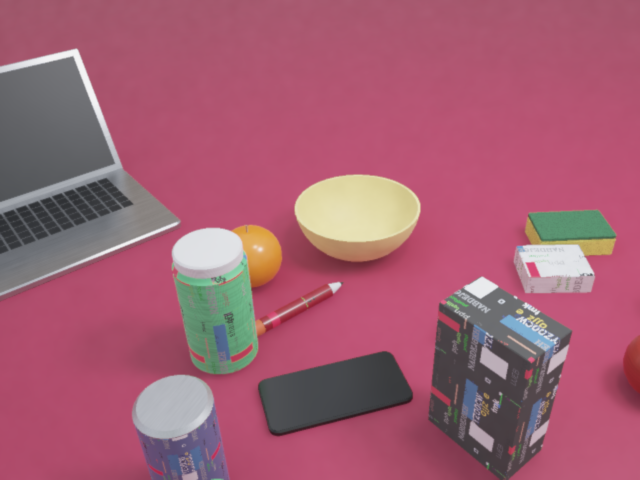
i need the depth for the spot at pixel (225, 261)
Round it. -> The spot at pixel (225, 261) lies at roughly 62 cm from the camera.
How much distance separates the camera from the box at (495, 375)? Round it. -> In camera coordinates, the box at (495, 375) has a depth of 53 cm.
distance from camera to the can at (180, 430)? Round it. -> The distance between the lens and the can at (180, 430) is 49 cm.
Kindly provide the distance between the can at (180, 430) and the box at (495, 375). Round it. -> The straight-line distance between the can at (180, 430) and the box at (495, 375) is 26 cm.
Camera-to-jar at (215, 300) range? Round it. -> Seen from the camera, the jar at (215, 300) lies at a depth of 64 cm.
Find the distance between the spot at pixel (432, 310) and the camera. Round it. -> From the lens, the spot at pixel (432, 310) is about 78 cm away.
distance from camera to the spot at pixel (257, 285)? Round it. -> The depth at the spot at pixel (257, 285) is 81 cm.
